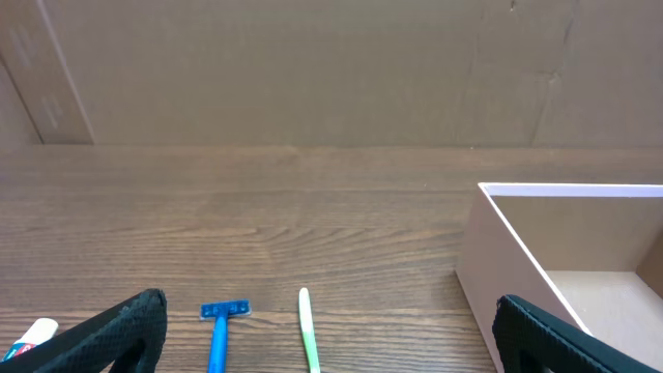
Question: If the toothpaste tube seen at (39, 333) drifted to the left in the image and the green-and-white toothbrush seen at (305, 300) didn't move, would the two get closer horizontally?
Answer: no

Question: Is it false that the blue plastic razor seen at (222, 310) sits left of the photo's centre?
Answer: no

